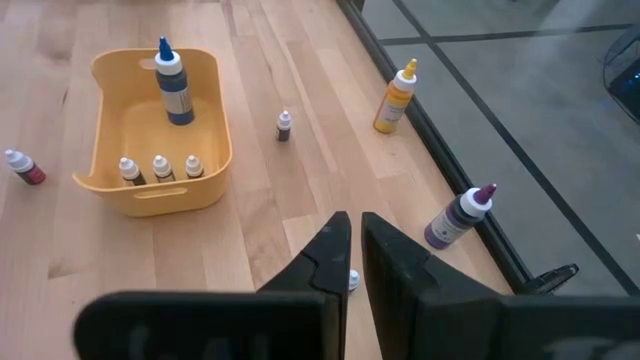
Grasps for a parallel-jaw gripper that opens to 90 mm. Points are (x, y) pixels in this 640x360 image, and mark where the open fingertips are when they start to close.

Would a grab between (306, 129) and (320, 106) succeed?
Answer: No

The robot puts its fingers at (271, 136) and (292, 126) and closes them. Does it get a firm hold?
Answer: Yes

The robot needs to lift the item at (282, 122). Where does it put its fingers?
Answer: [[269, 130], [297, 134]]

